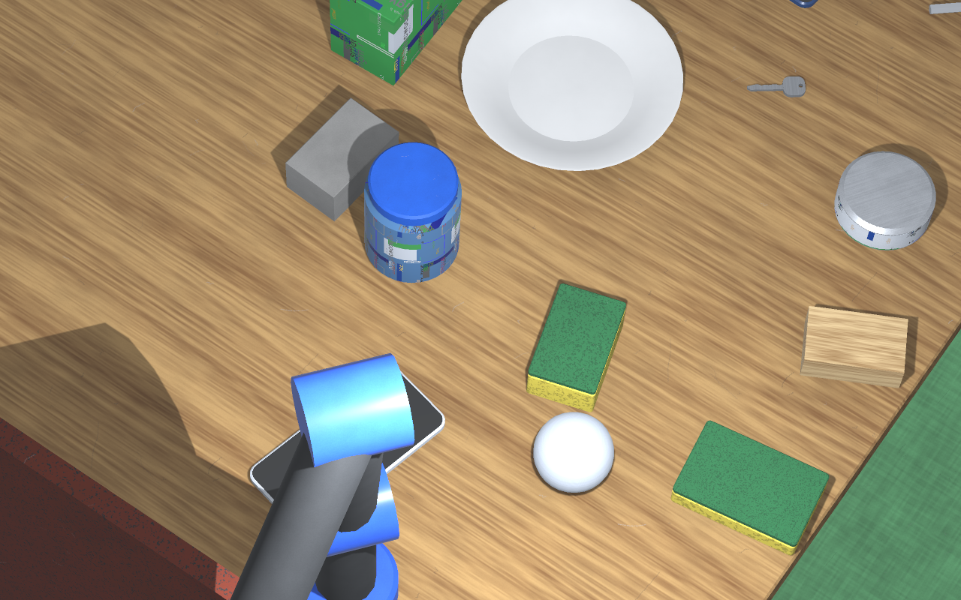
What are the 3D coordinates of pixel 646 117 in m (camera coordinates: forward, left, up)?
(2.543, -0.148, 0.162)

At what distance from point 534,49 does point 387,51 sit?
14.5cm

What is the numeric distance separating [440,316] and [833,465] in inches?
14.06

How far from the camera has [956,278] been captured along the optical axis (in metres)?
2.488

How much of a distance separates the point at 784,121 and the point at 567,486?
0.431 m

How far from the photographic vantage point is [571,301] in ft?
7.939

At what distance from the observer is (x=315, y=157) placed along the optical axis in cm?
247.7

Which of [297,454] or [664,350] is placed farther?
[664,350]

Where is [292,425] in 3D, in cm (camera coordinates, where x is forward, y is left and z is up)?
(240.0, 15.8, -10.5)

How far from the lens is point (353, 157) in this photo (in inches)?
97.58

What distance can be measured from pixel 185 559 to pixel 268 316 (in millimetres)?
343

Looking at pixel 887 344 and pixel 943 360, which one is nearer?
pixel 887 344

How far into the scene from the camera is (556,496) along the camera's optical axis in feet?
7.794

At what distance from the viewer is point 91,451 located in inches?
93.80

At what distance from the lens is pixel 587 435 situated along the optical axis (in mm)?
2331

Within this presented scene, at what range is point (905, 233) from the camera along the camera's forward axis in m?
2.473

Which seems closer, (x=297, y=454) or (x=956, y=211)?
(x=297, y=454)
